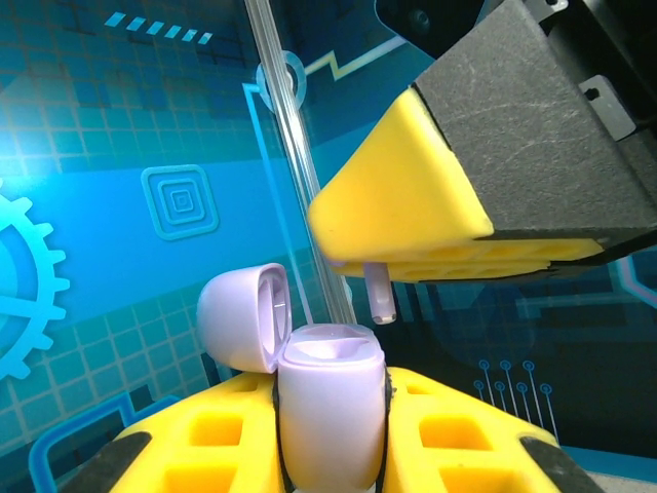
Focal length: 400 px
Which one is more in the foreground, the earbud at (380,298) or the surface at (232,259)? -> earbud at (380,298)
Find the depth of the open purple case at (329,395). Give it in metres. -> 0.069
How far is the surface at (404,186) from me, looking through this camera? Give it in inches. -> 3.2
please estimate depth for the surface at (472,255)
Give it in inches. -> 3.4
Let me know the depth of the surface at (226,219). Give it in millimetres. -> 694
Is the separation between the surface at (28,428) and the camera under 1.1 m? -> yes
